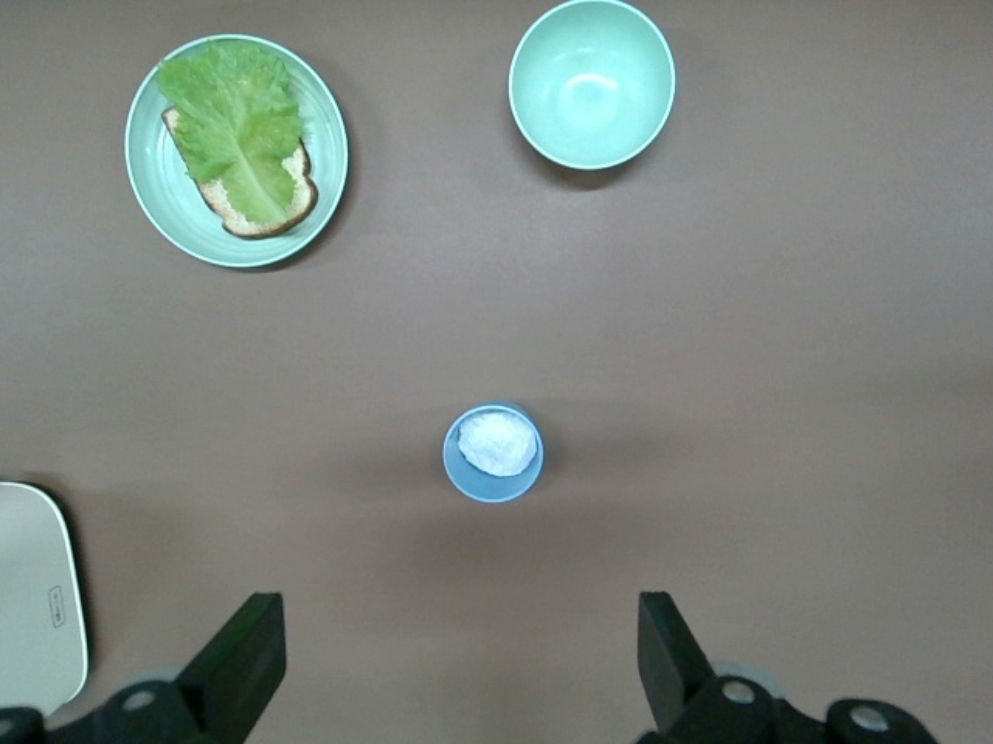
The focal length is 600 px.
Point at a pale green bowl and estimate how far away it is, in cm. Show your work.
Location: (591, 68)
Endpoints: (509, 85), (674, 85)
Apparent size = 674 - 509 = 165 px
Actual size: about 13.5 cm
Distance = focal length * actual size / apparent size = 600 * 13.5 / 165 = 49.1 cm
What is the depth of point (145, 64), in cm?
54.5
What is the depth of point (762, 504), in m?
0.577
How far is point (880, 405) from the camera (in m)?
0.562
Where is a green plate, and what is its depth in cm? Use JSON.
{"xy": [171, 200], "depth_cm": 54.6}
